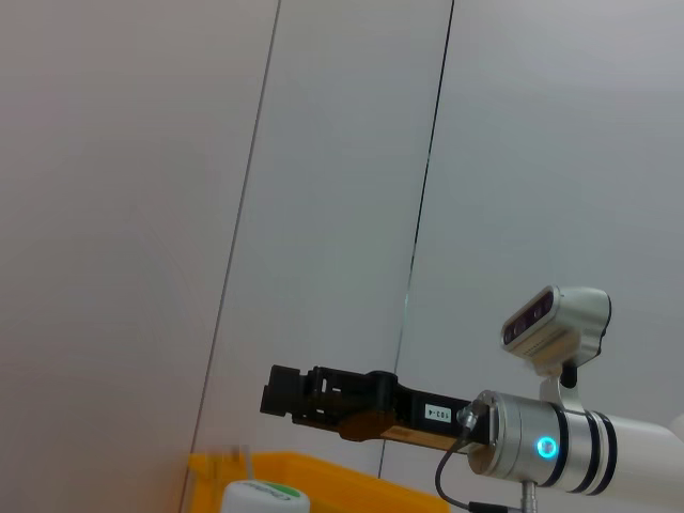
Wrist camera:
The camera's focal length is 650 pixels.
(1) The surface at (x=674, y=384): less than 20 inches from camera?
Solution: no
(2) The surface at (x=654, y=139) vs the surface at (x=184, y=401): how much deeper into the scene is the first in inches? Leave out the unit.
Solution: 11.0
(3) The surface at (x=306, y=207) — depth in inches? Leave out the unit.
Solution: 28.6
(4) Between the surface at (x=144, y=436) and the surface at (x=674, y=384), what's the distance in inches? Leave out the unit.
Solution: 24.5
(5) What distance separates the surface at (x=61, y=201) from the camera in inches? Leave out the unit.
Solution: 18.1
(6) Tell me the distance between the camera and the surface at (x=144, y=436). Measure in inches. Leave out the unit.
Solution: 21.5
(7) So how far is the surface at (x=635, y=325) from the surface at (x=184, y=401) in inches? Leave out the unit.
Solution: 22.5
